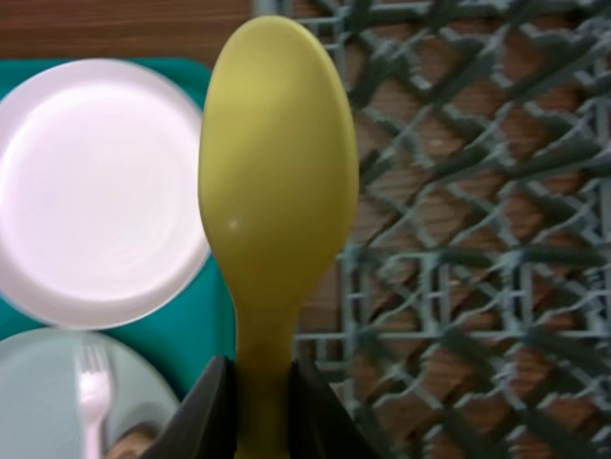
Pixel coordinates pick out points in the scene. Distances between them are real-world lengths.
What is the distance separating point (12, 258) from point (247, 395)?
10.65 inches

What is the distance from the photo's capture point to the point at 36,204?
0.916 feet

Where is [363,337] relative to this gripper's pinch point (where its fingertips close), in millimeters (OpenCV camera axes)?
(48, 38, 187)

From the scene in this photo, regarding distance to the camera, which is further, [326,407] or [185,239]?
[185,239]

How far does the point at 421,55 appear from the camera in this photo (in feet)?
0.945

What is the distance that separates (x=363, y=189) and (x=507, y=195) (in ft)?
0.312

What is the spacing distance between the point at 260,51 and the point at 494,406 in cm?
28.5

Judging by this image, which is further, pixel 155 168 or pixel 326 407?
pixel 155 168

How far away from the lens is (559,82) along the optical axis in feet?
0.963

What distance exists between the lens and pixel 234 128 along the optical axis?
88 mm

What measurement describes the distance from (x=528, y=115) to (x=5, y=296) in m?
0.376

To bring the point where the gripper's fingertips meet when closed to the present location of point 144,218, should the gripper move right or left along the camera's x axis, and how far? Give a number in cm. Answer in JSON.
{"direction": "left", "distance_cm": 10.4}

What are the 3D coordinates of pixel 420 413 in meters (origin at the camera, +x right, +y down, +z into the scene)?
(0.076, 0.123, 0.284)

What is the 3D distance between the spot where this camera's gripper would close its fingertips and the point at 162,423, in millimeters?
227

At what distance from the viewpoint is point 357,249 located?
0.920 ft

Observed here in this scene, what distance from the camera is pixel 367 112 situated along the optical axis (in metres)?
0.289

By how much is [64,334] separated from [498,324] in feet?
0.962

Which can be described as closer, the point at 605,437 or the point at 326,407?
the point at 326,407

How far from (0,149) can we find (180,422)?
302 mm

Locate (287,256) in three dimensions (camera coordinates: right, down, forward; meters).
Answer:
(-0.004, 0.006, 0.086)

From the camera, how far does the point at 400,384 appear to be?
284 millimetres

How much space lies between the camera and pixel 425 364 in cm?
28.4

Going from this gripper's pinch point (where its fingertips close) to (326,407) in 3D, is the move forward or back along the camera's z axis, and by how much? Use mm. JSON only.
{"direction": "back", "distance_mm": 26}

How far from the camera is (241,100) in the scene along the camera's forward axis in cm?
8.8

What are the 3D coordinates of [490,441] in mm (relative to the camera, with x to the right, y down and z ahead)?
(120, 139, 284)
